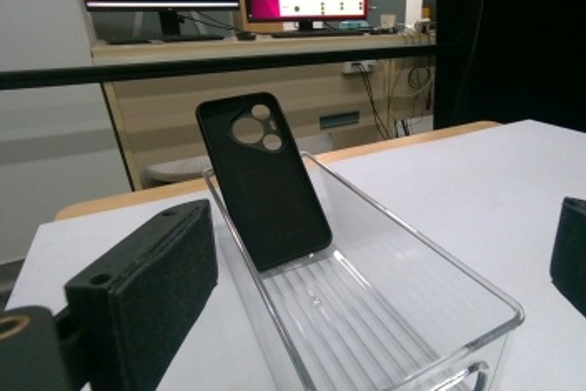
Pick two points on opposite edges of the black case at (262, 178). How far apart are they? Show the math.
Real size ~ 16.4 cm
Edge pixels: (230, 99), (294, 258)
Size in the image = sqrt((294 - 230)**2 + (258 - 99)**2) = 171 px
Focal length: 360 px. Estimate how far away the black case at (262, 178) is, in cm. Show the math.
Depth = focal length * real size / size in the image = 360 * 16.4 / 171 = 34.5 cm
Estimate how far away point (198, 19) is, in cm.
189.1
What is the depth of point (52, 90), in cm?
113.0
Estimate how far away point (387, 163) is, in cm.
52.4
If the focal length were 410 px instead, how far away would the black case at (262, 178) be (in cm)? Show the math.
Depth = focal length * real size / size in the image = 410 * 16.4 / 171 = 39.3 cm
